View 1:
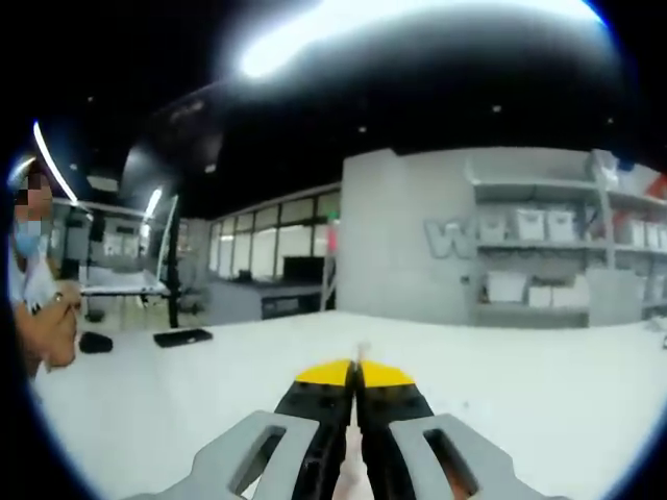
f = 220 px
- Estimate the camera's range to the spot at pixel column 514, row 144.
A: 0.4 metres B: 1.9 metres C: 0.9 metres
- B
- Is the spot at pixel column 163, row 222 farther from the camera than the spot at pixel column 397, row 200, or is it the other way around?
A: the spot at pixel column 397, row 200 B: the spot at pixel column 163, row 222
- A
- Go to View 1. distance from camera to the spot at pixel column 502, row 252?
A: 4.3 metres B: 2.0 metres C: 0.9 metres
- B
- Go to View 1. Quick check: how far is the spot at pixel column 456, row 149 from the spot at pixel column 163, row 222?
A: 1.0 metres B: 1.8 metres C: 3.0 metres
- C
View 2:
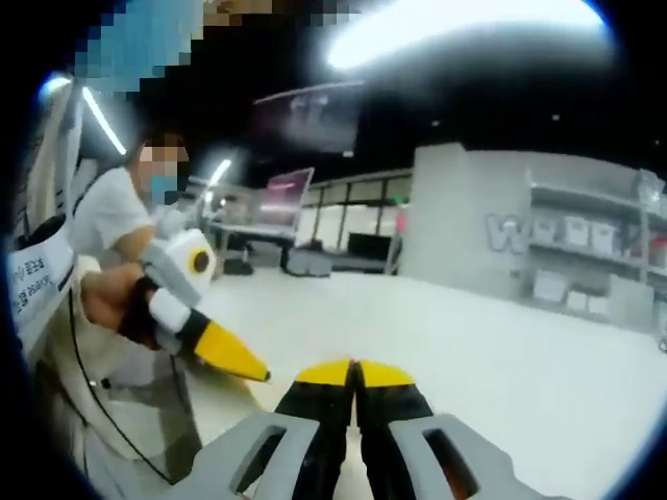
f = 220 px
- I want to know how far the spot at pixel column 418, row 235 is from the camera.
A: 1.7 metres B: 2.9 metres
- B
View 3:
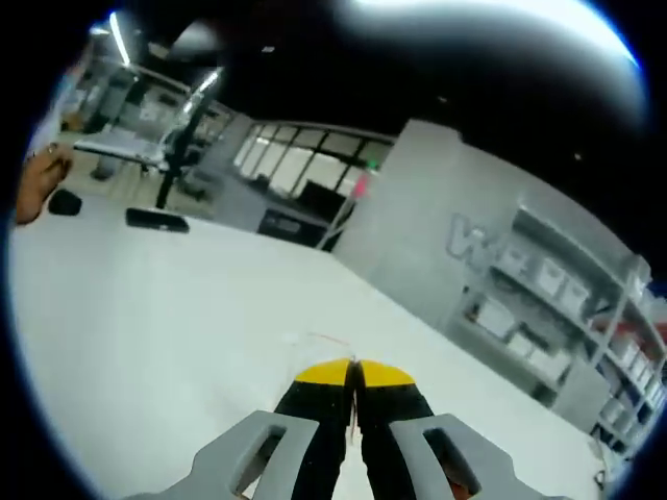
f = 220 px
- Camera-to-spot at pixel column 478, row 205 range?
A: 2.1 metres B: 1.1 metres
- A
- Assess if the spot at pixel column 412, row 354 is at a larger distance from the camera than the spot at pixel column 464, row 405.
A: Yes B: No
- A
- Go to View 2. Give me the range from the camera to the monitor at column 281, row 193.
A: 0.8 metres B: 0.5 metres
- A
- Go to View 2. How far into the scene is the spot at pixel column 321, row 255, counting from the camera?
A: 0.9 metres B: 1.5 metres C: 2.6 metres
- C
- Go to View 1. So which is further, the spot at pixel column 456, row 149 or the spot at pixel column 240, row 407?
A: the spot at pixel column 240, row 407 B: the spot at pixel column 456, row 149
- B
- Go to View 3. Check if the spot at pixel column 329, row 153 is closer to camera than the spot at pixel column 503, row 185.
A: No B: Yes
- A
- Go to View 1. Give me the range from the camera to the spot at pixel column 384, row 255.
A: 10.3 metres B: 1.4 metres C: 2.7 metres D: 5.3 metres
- C
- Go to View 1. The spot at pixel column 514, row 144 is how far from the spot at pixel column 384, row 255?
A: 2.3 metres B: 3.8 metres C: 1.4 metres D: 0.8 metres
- A
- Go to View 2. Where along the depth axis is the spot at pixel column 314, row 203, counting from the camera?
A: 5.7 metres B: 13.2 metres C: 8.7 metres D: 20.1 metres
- A
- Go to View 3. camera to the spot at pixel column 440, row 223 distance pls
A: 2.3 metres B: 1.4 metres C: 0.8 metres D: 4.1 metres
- A
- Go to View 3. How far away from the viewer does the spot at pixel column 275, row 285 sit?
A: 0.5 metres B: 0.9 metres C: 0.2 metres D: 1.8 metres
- A
